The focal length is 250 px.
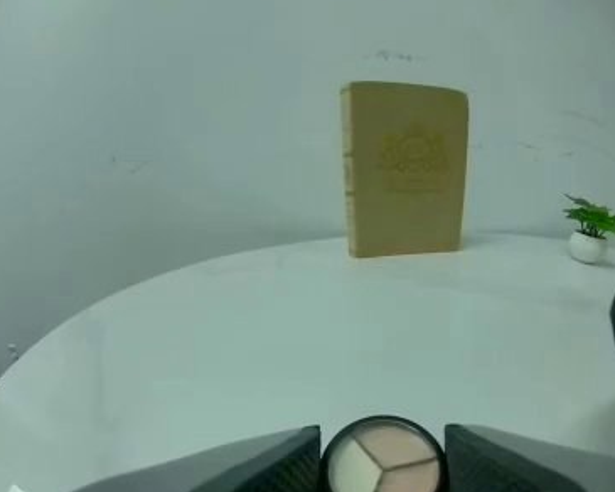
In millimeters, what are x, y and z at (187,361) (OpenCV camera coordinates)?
(-101, 88, 195)

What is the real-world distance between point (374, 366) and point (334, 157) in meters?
0.39

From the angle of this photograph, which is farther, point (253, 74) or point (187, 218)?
point (187, 218)

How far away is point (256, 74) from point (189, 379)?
0.49 metres

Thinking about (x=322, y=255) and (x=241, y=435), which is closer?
(x=241, y=435)

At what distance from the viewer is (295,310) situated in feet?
0.80

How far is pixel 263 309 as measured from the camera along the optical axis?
0.26m

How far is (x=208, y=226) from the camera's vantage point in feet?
1.80

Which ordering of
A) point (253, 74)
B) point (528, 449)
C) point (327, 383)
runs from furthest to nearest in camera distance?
point (253, 74)
point (327, 383)
point (528, 449)

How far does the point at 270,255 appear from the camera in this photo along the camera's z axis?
17.16 inches

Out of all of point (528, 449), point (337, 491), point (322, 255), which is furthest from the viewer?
point (322, 255)

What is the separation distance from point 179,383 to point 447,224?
36.4 cm

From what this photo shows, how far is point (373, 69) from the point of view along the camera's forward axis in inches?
16.12

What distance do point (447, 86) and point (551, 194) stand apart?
1.028 feet

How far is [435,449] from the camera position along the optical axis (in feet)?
0.25

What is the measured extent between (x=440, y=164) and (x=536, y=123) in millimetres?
297

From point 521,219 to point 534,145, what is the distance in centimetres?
15.8

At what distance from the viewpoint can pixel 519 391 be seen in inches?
3.87

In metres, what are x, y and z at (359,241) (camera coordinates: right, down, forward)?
(0.071, -0.007, 0.350)

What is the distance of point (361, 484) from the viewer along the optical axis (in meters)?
0.07

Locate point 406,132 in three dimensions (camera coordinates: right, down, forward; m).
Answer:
(0.117, -0.149, 0.302)

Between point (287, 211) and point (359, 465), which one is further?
point (287, 211)

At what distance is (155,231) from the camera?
0.58 m
